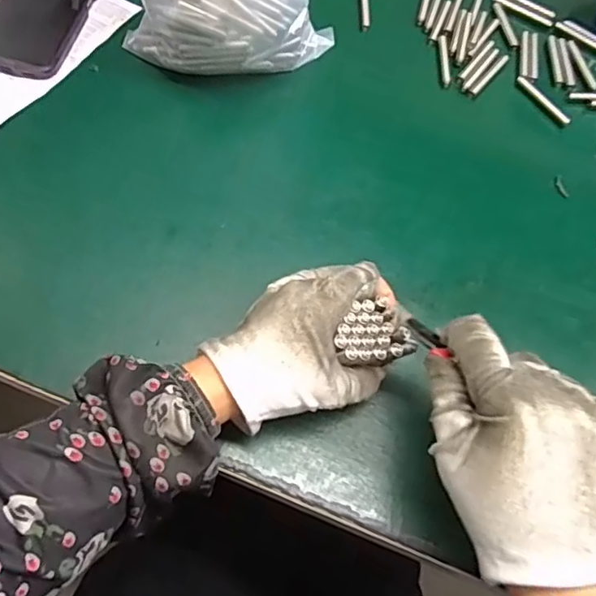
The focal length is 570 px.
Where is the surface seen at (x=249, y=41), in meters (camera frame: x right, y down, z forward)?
(-0.039, -0.202, 0.435)

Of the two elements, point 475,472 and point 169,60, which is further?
point 169,60

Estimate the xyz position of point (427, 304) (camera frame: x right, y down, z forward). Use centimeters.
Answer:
(8.5, 0.3, 40.2)

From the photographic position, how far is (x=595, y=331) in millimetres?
405

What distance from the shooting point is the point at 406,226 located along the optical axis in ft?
1.404

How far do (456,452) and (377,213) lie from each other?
202mm

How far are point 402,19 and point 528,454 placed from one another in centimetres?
42.5

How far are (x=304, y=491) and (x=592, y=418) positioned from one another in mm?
154

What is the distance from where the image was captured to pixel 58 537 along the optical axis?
271 millimetres

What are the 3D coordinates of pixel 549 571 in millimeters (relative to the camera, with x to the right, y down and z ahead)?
(98, 108, 251)

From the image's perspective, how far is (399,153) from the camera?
457mm

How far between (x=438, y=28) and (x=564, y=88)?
11.9cm

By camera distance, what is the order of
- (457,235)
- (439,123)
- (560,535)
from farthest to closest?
(439,123) → (457,235) → (560,535)

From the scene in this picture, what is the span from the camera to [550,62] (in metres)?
0.515

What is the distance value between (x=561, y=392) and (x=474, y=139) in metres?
0.258

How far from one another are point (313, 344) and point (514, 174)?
0.791ft

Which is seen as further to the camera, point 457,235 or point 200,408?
point 457,235

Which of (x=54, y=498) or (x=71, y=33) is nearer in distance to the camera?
(x=54, y=498)

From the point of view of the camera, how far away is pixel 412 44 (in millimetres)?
518

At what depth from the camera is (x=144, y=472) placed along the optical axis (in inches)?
11.31

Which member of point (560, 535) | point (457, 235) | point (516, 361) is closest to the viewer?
point (560, 535)

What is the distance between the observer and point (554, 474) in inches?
10.08

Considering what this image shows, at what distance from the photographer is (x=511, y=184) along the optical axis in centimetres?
45.3
